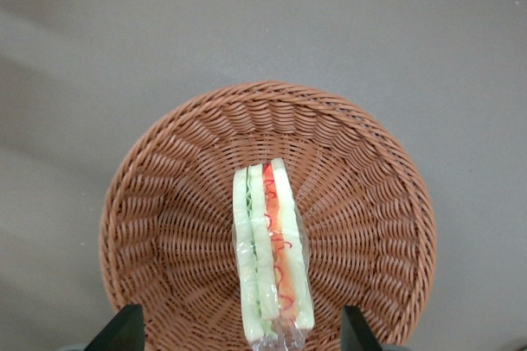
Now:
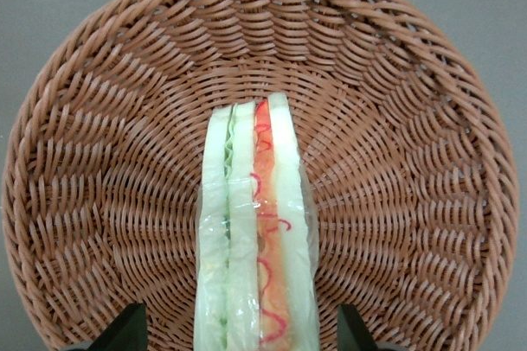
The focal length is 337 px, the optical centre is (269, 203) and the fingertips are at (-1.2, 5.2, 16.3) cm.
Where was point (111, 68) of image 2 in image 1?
[168, 149]
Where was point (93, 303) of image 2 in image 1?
[156, 307]
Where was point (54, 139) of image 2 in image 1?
[131, 197]
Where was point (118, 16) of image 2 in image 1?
[176, 121]
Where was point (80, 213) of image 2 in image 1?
[145, 244]
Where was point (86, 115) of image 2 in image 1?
[150, 179]
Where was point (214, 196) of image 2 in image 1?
[244, 230]
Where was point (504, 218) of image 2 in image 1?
[426, 230]
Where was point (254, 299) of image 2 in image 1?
[274, 288]
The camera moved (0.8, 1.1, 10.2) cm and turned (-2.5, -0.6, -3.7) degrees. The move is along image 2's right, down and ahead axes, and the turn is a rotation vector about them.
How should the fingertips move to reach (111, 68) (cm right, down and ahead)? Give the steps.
Match in image 1: (168, 149)
Lens distortion: small
With the camera's turn undone = (168, 149) rotated by (2.5, 0.6, 3.7) degrees = (175, 128)
Disparity in x = 175 − 111 = 64 px
Pixels from centre = 175 − 269 = -94 px
Depth = (focal length × move right − pixels from centre × move ahead) ÷ disparity = (337 × 0.8 − (-94) × 10.2) ÷ 64 = (269.6 − (-958.8)) ÷ 64 = 1228.4 ÷ 64 = 19.2 cm
Right of the camera = (x − centre x) × depth ÷ focal length = (111 − 269) × 19.2 ÷ 337 = -9.0 cm
Down from the camera = (y − centre y) × depth ÷ focal length = (68 − 203) × 19.2 ÷ 337 = -7.7 cm
Offset = (right, down, depth) − fingertips = (-9.0, -7.7, 19.2) − (-1.2, 5.2, 16.3) = (-7.8, -12.9, 2.9) cm
Would closing now pinch that exact spot? no
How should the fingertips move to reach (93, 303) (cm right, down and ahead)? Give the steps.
Match in image 1: (156, 307)
Lens distortion: small
With the camera's turn undone = (156, 307) rotated by (2.5, 0.6, 3.7) degrees = (155, 284)
Disparity in x = 155 − 93 = 62 px
Pixels from centre = 155 − 269 = -114 px
Depth = (focal length × move right − pixels from centre × move ahead) ÷ disparity = (337 × 0.8 − (-114) × 10.2) ÷ 62 = (269.6 − (-1162.8)) ÷ 62 = 1432.4 ÷ 62 = 23.1 cm
Right of the camera = (x − centre x) × depth ÷ focal length = (93 − 269) × 23.1 ÷ 337 = -12.1 cm
Down from the camera = (y − centre y) × depth ÷ focal length = (303 − 203) × 23.1 ÷ 337 = 6.9 cm
Offset = (right, down, depth) − fingertips = (-12.1, 6.9, 23.1) − (-1.2, 5.2, 16.3) = (-10.9, 1.7, 6.8) cm
Would closing now pinch that exact spot? no
